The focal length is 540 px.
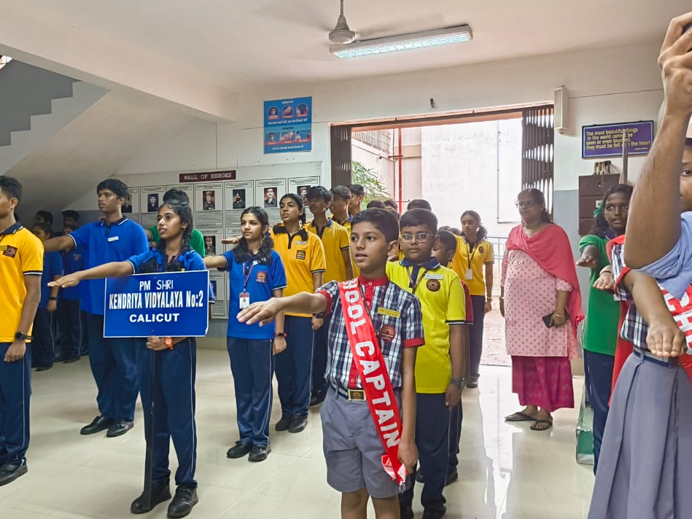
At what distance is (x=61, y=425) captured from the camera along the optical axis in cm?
382

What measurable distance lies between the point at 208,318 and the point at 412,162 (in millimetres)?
13514

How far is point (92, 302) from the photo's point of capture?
11.7 ft

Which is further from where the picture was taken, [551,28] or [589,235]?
[551,28]

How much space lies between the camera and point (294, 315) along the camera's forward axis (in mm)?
3741

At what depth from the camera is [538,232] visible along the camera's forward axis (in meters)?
3.62

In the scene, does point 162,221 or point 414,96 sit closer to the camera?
point 162,221

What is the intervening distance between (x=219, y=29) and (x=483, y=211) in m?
10.6

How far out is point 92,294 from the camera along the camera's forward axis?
354 centimetres

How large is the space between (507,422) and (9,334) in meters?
3.27

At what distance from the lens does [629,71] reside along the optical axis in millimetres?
5366

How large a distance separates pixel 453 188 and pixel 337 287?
13088 millimetres

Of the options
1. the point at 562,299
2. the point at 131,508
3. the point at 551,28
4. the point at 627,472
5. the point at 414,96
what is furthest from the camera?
the point at 414,96

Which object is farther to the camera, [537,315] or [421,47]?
[421,47]

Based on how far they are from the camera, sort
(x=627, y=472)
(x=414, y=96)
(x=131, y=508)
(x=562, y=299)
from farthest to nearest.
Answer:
(x=414, y=96), (x=562, y=299), (x=131, y=508), (x=627, y=472)

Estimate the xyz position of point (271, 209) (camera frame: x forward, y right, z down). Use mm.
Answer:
(6513, -902, -603)

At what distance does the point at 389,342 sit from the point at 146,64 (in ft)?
15.2

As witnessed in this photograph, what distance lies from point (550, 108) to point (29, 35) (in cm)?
485

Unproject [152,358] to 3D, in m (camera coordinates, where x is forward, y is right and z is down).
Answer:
(2.49, -0.91, 0.46)

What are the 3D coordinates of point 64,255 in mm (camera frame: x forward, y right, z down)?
(6262, -3346, -48)

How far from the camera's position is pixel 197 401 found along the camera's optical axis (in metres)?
4.44

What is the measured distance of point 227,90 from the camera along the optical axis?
6.57 m

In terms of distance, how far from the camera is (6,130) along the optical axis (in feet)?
20.8
